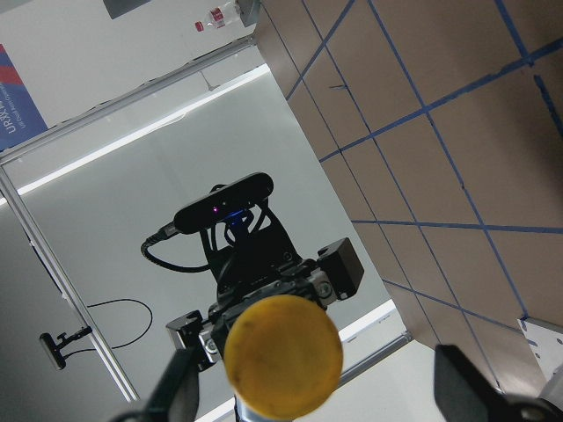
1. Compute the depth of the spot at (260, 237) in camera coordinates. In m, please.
0.318
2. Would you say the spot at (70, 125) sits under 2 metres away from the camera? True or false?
true
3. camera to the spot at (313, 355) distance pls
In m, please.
0.136
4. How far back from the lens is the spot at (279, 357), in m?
0.135
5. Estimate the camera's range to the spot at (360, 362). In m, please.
1.492
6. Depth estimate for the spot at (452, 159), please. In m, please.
0.732
